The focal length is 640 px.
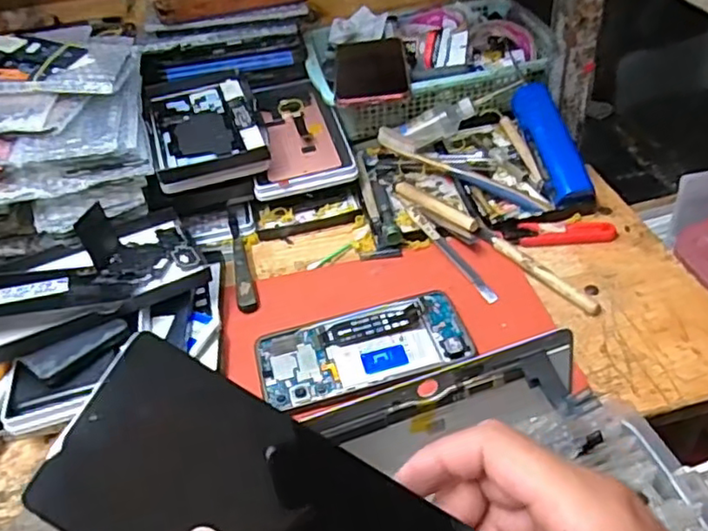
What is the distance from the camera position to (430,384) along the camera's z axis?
1.072 ft

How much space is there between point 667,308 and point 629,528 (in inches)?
12.82

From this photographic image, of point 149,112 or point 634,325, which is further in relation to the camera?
point 149,112

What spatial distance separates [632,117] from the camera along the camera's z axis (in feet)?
3.099

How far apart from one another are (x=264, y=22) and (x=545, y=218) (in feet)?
1.161

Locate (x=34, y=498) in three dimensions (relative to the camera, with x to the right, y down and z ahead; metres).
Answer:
(-0.111, 0.081, 0.220)

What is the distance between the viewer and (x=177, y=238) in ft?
1.820

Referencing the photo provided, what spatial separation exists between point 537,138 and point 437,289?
0.183 metres

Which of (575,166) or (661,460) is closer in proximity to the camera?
(661,460)

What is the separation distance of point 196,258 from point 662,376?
1.203ft

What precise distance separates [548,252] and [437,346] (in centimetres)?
15.0

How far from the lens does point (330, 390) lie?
0.456 metres

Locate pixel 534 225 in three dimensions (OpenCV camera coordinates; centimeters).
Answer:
(16.1, -3.6, 56.5)

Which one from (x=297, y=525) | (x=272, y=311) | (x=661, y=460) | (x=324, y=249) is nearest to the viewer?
(x=661, y=460)

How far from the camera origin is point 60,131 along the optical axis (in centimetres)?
51.4

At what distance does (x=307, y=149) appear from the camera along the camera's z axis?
621 millimetres

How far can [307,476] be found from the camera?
46.5cm

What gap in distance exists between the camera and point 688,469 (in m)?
0.358

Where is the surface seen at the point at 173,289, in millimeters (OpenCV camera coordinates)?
(-145, 19, 511)

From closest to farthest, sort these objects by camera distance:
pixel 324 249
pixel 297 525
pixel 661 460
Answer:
pixel 661 460
pixel 297 525
pixel 324 249

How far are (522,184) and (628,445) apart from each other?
0.317m

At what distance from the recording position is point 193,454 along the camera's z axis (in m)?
0.441

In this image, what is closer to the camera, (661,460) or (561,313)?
(661,460)
